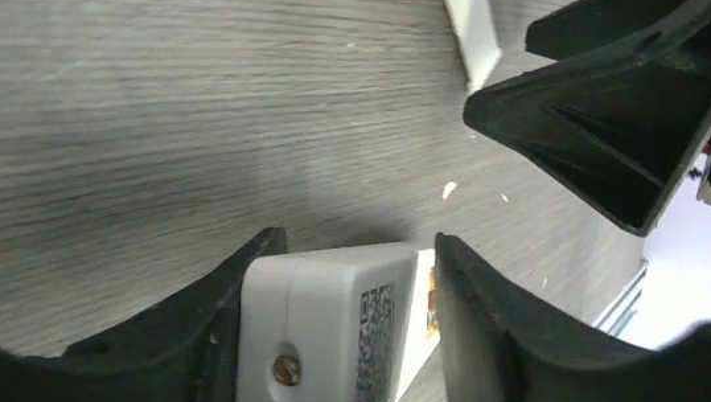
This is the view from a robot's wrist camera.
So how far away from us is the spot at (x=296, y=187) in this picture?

17.6 centimeters

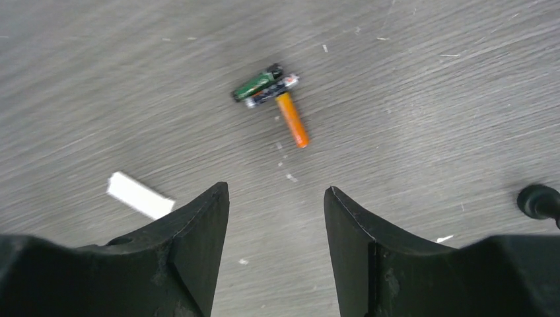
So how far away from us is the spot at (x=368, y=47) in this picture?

20.9 centimeters

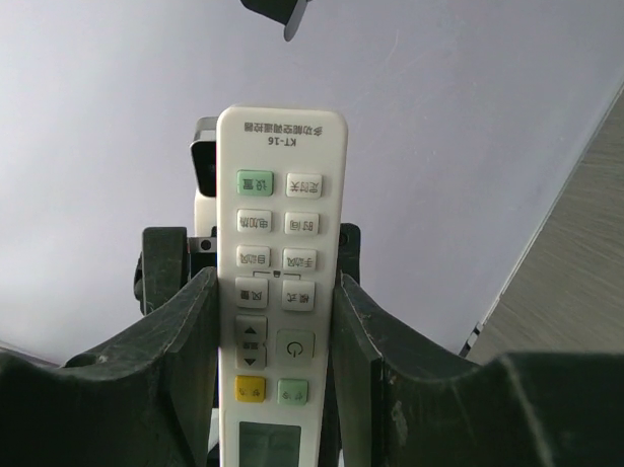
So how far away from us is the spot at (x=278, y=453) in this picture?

15.2 centimeters

